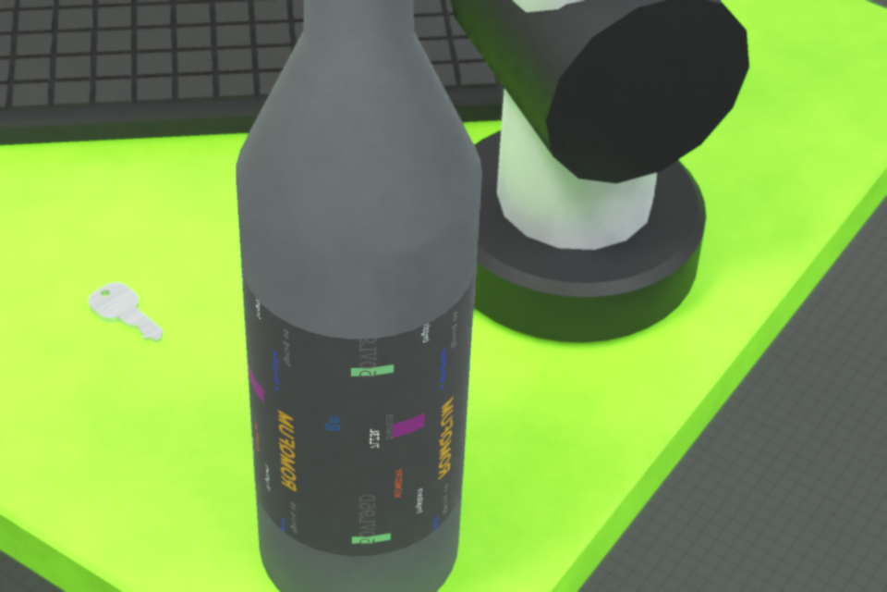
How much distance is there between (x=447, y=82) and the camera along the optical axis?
0.871 meters

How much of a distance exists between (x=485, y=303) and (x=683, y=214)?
0.304ft

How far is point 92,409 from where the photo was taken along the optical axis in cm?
74.2

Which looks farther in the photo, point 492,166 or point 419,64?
point 492,166

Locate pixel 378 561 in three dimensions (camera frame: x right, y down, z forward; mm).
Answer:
(-23, 94, 649)

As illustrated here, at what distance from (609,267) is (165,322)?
0.188 meters

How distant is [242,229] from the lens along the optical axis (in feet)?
1.866

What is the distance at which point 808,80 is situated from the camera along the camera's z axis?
2.981 feet

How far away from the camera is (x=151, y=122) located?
85.2 centimetres

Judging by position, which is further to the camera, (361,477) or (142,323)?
(142,323)

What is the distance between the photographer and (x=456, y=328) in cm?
58.9

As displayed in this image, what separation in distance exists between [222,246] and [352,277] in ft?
0.893

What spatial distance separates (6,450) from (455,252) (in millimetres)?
251

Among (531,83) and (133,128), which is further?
(133,128)

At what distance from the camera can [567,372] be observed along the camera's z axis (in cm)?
76.5

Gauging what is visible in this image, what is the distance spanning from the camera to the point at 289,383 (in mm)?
591

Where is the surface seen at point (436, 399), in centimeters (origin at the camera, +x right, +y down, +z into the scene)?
(-0.2, 3.4, 60.3)

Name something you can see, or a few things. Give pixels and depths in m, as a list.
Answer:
- key (123, 310): 0.778 m
